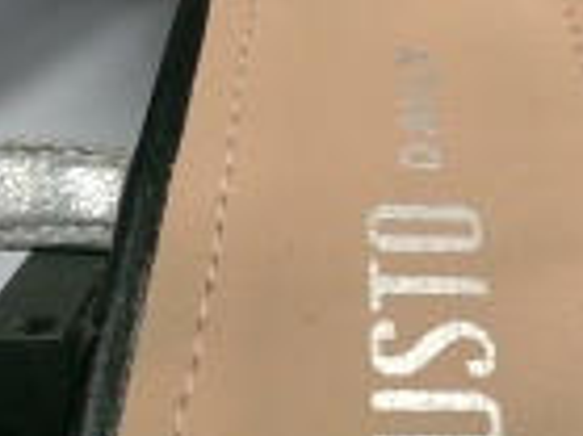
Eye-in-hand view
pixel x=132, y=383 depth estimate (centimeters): 6.9
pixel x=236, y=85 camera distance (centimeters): 9.1
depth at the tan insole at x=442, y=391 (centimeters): 6.8
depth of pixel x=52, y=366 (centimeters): 7.4
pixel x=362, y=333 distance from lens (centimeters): 7.1
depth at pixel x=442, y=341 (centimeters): 7.1
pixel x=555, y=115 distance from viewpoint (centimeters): 8.8
